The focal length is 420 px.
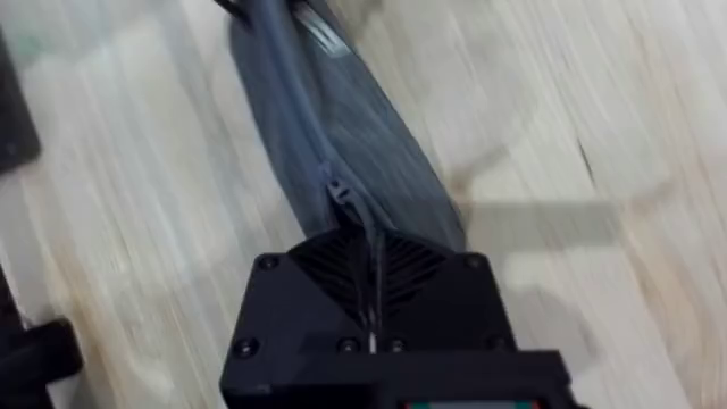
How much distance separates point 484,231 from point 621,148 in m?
0.11

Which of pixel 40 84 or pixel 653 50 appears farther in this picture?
pixel 40 84

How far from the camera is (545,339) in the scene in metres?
0.29

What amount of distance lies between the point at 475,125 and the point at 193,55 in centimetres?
21.7

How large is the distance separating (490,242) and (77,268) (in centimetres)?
32.1

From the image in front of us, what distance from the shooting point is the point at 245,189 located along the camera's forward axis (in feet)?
1.02

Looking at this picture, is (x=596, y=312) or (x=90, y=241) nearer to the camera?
(x=596, y=312)

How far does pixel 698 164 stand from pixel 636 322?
0.11m

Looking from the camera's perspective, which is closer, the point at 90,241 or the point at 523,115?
the point at 523,115

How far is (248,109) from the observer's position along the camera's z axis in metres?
0.31

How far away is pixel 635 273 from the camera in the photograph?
0.912ft

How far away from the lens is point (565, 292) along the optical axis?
28.4 centimetres

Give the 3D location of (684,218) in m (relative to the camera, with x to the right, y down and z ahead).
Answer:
(0.209, 0.013, 0.274)

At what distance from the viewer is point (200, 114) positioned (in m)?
0.32

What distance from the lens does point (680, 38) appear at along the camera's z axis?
27.3cm

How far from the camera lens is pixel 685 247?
27.4 cm

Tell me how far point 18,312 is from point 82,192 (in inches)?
4.53

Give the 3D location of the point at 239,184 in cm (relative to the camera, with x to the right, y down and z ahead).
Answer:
(-9.7, -1.1, 31.3)

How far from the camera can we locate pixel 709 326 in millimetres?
273

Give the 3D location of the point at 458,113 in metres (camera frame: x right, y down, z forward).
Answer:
(0.063, -0.060, 0.291)

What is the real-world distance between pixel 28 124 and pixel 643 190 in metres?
0.46
